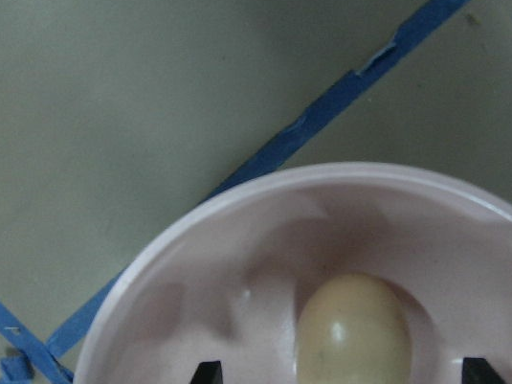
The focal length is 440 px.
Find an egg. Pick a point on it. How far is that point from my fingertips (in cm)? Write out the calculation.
Where the fingertips would meet: pixel (339, 376), depth ~ 16.0 cm
Egg: pixel (352, 330), depth ~ 14.6 cm
Forward = object depth - fingertip depth = 14.6 - 16.0 = -1.4 cm
Right of the fingertips ~ 0.3 cm
Down from the fingertips ~ -2.0 cm
Straight-line distance = sqrt(forward**2 + right**2 + down**2) = sqrt((-1.4)**2 + 0.3**2 + (-2.0)**2) = 2.5 cm
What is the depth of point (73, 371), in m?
0.185
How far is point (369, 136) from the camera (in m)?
0.174
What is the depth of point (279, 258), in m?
0.165
